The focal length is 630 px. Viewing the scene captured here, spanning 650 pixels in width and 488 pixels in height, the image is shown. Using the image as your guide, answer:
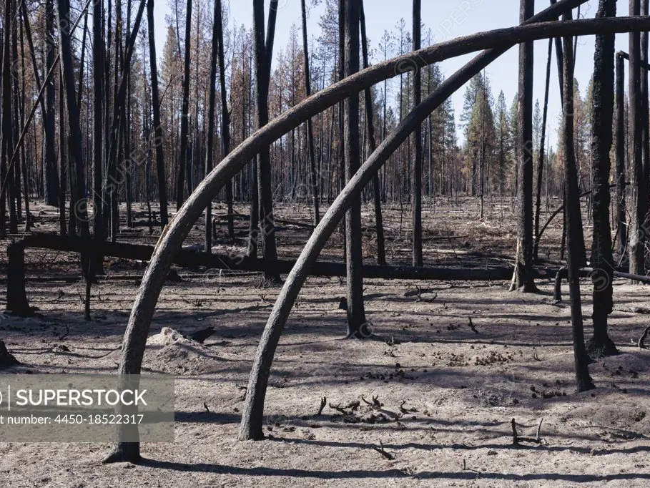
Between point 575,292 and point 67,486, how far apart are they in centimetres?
442

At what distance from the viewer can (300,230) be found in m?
24.7

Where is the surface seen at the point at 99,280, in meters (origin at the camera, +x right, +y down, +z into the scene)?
(-4.95, 0.81, 13.92)

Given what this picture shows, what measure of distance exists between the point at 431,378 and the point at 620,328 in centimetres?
373

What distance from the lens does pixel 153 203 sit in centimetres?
4233

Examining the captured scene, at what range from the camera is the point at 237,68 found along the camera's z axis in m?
48.5

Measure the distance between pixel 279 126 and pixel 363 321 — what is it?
190 inches

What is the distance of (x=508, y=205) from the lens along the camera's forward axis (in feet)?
149

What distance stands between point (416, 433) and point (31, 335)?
597 cm

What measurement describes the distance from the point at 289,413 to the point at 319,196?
38378 mm

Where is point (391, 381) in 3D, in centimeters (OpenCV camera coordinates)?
(72, 148, 679)

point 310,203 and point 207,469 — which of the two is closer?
point 207,469

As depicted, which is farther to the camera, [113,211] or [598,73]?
[113,211]

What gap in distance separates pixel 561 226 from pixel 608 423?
24.0 meters

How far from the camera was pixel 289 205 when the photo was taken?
41.9 m

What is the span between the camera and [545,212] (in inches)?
1468

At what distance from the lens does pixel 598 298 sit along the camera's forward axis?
6.64 m

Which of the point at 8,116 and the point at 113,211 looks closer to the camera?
the point at 8,116

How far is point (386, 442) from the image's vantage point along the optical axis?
17.0ft

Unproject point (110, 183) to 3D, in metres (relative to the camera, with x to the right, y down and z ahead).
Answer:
(-6.28, -1.77, 18.55)

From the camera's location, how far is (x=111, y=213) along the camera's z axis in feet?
58.7

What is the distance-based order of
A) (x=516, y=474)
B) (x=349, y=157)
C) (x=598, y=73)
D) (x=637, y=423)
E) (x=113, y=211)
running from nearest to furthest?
(x=516, y=474) → (x=637, y=423) → (x=598, y=73) → (x=349, y=157) → (x=113, y=211)

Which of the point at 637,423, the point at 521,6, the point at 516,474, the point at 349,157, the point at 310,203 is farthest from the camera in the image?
the point at 310,203
